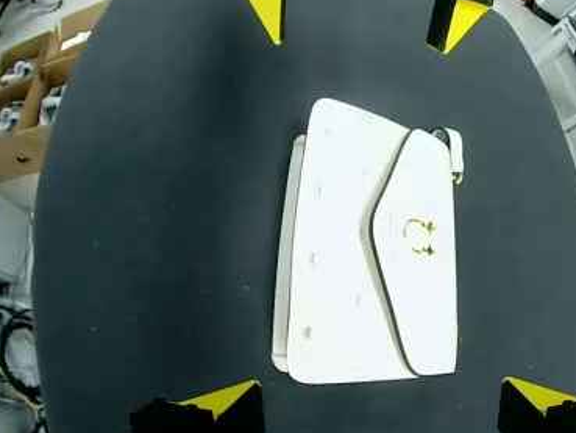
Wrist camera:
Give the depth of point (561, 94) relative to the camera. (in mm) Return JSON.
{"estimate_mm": 1768}
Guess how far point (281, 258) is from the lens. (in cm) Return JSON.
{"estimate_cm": 25.0}
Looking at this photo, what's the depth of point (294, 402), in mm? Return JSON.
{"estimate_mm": 222}
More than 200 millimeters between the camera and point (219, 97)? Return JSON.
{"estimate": true}
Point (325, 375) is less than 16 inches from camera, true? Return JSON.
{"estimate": true}
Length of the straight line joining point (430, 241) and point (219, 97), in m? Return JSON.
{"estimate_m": 0.229}
